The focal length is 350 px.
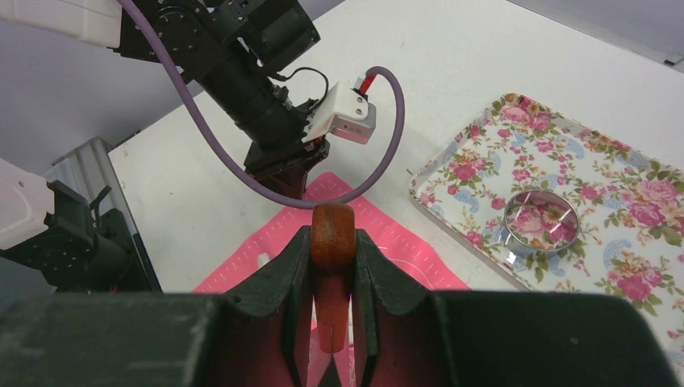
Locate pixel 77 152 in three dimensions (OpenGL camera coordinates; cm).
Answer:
(-46.8, 7.1, -61.7)

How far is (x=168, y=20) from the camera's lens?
0.823 feet

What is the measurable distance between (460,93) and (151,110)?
0.554 metres

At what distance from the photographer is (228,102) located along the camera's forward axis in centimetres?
33.0

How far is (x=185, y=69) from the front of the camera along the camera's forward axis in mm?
284

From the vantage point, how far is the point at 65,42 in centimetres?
51.3

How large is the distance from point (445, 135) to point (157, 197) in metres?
0.432

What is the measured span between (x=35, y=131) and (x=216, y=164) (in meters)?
0.316

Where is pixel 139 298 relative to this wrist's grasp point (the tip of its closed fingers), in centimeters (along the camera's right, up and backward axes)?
(-1.6, 0.8, 11.6)

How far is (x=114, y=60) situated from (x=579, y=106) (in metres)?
0.702

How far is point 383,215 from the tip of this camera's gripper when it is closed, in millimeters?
289

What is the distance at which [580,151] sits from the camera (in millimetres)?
420

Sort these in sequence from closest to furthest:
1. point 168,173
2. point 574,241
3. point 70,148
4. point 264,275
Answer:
point 264,275
point 574,241
point 168,173
point 70,148

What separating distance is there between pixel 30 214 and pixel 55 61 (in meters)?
0.323

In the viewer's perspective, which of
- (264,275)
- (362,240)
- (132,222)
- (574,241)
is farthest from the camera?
(132,222)

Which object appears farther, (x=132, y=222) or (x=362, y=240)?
(x=132, y=222)

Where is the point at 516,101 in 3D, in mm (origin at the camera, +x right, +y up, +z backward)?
(240, 124, -470)

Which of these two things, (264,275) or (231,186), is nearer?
(264,275)

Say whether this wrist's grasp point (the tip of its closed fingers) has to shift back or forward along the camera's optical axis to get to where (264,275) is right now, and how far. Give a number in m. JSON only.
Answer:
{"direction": "back", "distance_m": 0.058}

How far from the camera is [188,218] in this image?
496 millimetres

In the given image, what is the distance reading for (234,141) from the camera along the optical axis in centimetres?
55.6

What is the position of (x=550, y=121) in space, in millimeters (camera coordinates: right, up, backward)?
(272, 92, -448)

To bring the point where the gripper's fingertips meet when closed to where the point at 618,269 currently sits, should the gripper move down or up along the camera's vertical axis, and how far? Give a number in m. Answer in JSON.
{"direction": "down", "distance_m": 0.059}

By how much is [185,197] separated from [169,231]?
56mm

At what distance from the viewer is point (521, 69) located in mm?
508

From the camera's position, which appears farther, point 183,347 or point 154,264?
point 154,264

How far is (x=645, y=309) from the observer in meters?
0.324
